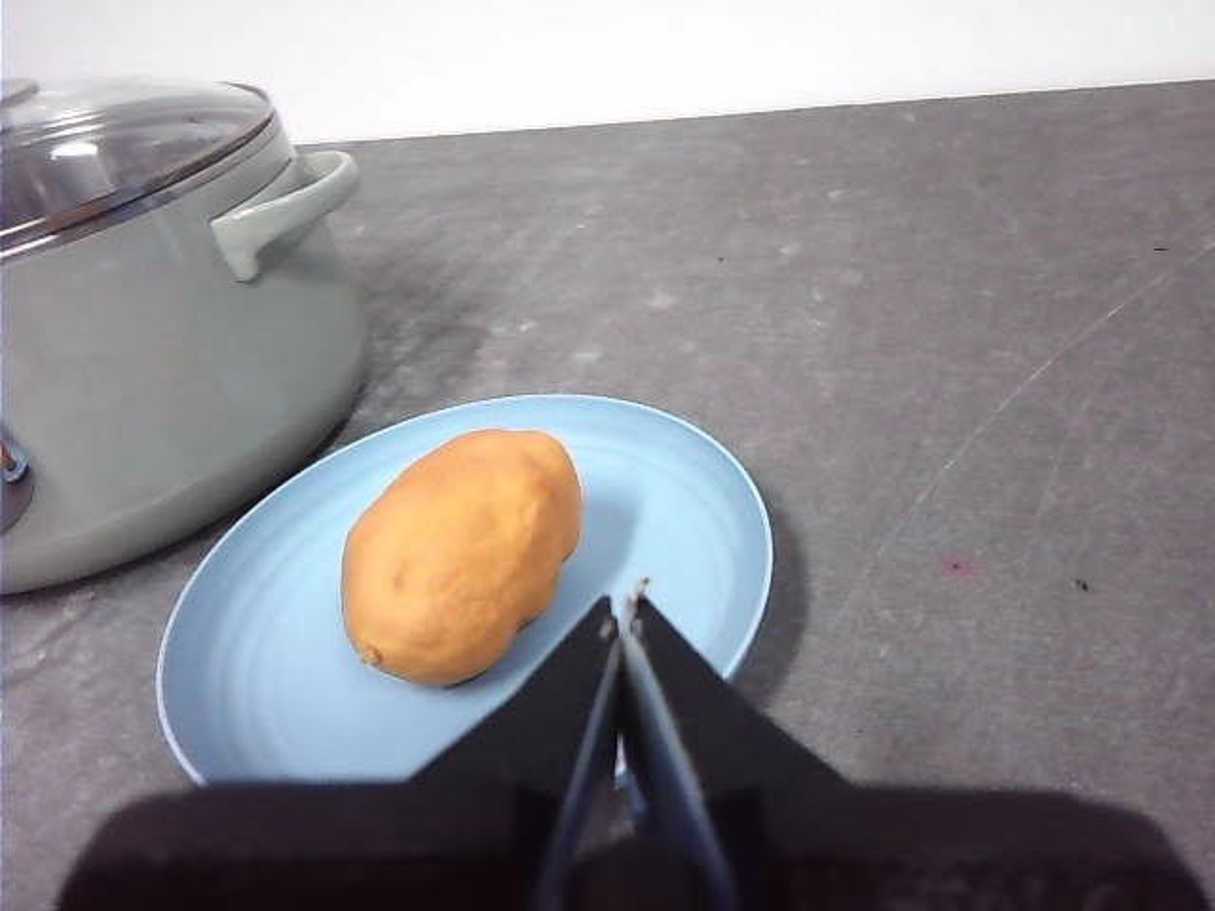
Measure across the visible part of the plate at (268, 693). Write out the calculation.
True span ≈ 19.9 cm
Edges: (157, 678), (753, 488)
Span in the image = √((753 − 157)² + (678 − 488)²) = 626 px
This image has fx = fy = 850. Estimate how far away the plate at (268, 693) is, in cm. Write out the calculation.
Distance from the camera = focal length × true span / span in the image = 850 × 19.9 / 626 = 27.0 cm
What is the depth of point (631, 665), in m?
0.11
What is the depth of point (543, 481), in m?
0.27
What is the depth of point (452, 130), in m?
0.81
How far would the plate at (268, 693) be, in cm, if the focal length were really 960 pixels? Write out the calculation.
Distance from the camera = focal length × true span / span in the image = 960 × 19.9 / 626 = 30.5 cm
